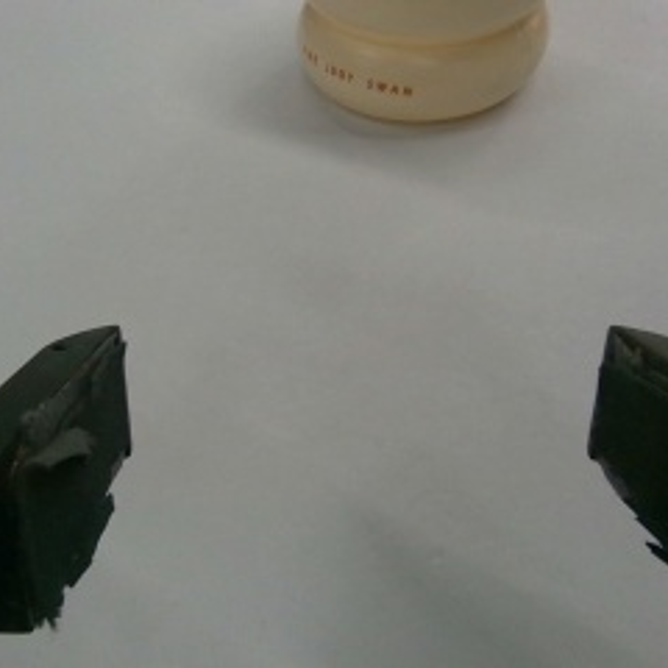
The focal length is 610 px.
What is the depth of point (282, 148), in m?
0.243
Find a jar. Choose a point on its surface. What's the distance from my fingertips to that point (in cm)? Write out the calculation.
Where the fingertips would meet: pixel (350, 368), depth ≈ 11.2 cm
Jar: pixel (424, 62), depth ≈ 21.9 cm
Forward = object depth − fingertip depth = 21.9 − 11.2 = 10.7 cm
Right of the fingertips ≈ 3.6 cm
Down from the fingertips ≈ -10.5 cm
Distance = √(forward² + right² + down²) = √(10.7² + 3.6² + (-10.5)²) = 15.4 cm
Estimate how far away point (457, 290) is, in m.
0.192
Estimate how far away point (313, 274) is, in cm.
20.1
